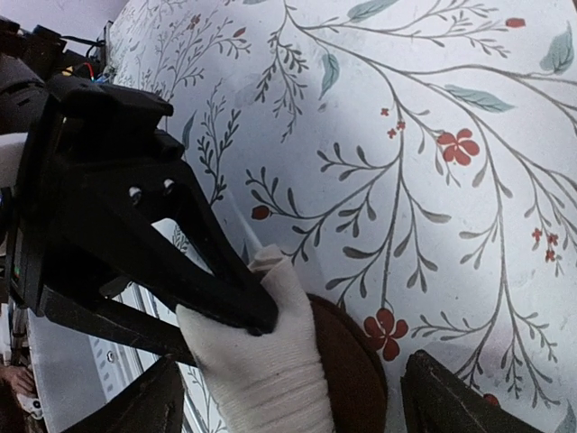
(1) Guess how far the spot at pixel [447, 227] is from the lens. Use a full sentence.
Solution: In this image, the depth of the spot at pixel [447, 227] is roughly 9.7 cm.
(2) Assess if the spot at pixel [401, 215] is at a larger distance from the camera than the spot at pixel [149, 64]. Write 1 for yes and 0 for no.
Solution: 0
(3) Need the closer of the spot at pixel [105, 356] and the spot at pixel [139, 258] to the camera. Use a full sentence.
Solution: In this photo, of the spot at pixel [105, 356] and the spot at pixel [139, 258], the one closer to the camera is the spot at pixel [139, 258].
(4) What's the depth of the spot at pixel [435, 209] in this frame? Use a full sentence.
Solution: From where the picture was taken, the spot at pixel [435, 209] is about 10.1 cm away.
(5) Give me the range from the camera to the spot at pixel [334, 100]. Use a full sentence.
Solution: From the lens, the spot at pixel [334, 100] is about 13.2 cm away.
